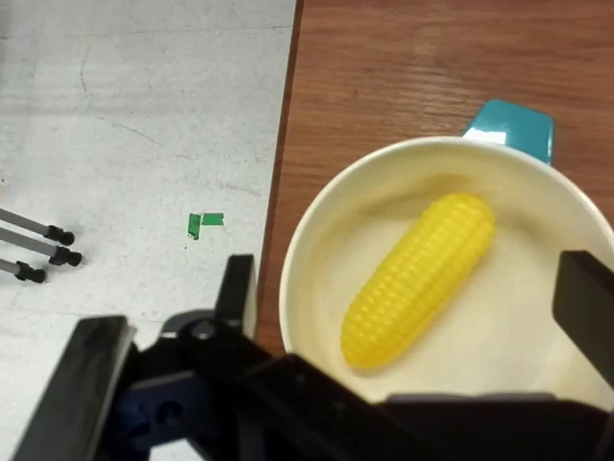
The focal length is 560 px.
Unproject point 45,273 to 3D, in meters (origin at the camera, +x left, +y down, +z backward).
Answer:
(0.518, 0.084, -1.105)

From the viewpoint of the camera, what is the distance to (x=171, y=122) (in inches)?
44.04

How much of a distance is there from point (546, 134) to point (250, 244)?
87.2 cm

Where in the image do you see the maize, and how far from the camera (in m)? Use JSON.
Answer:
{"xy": [418, 282], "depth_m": 0.231}

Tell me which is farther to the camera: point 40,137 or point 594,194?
point 40,137

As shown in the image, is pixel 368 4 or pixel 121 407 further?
pixel 368 4

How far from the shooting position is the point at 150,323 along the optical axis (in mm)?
1072

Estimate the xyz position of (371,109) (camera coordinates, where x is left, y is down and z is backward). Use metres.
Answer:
(-0.033, -0.062, -0.283)

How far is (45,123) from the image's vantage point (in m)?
1.168

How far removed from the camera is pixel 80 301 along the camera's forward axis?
3.626 ft

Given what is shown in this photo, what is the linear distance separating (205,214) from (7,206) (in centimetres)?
43.2

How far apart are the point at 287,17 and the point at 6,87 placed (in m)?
0.628

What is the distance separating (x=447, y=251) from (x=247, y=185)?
34.11 inches

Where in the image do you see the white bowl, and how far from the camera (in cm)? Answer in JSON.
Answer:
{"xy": [521, 320], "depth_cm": 24.2}

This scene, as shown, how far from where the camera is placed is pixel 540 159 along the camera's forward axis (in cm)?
20.8

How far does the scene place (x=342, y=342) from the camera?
0.800 feet

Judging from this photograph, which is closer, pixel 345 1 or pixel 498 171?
pixel 498 171

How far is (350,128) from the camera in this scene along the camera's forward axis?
0.930ft

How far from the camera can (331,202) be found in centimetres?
22.4
